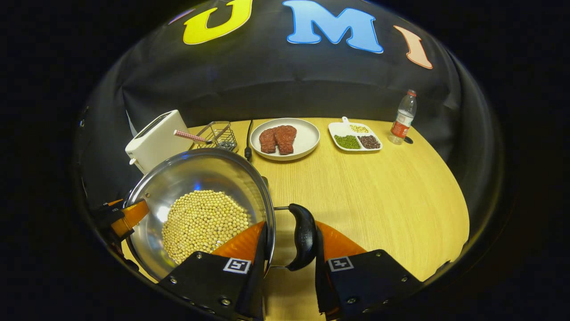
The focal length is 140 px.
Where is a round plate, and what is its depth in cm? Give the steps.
Position in the image: (305, 141)
Edge pixels: (250, 139), (319, 139)
Size in the image = 319 - 250 = 69 px
True size ≈ 19.6 cm
Distance from the camera = focal length * true size / size in the image = 140 * 19.6 / 69 = 39.8 cm
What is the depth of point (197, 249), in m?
0.144
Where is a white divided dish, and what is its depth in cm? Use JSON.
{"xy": [339, 128], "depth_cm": 43.4}
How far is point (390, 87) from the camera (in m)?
0.362
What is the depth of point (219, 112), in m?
0.496
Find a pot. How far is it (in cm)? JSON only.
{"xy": [205, 168], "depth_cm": 22.1}
